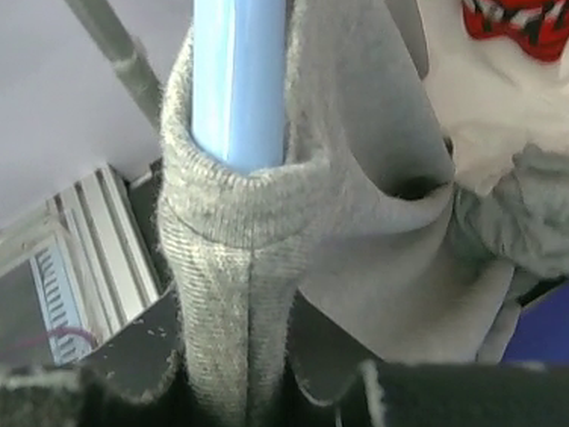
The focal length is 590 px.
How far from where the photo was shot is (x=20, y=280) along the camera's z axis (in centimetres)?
65.5

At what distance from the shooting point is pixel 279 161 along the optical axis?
0.237ft

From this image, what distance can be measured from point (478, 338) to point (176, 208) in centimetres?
37.1

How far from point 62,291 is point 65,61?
246 mm

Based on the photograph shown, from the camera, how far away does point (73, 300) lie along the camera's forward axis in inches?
24.55

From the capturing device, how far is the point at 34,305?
636 millimetres

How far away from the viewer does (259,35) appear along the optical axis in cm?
7.0

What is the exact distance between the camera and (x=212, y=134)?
70 mm

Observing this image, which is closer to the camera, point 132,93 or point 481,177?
point 132,93

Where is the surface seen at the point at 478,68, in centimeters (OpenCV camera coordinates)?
(18.0, -13.5, 55.7)

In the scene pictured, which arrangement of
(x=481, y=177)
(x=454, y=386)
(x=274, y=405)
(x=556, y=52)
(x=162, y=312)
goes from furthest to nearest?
1. (x=481, y=177)
2. (x=556, y=52)
3. (x=162, y=312)
4. (x=274, y=405)
5. (x=454, y=386)

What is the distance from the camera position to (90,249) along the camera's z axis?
64.4 cm

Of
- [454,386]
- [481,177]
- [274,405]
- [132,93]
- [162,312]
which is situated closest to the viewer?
[454,386]

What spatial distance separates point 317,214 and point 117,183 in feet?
2.075

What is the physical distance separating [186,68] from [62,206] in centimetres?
65.4

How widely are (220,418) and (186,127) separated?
0.037m

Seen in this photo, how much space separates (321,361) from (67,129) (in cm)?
60.1

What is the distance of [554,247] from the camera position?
0.437 metres

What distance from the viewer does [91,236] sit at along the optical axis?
0.651m

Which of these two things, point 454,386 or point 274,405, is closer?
point 454,386

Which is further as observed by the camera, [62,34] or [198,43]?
[62,34]

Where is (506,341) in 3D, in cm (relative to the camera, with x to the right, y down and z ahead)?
(15.7, 9.0, 43.6)

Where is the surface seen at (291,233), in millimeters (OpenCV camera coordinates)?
(1, 2, 73)
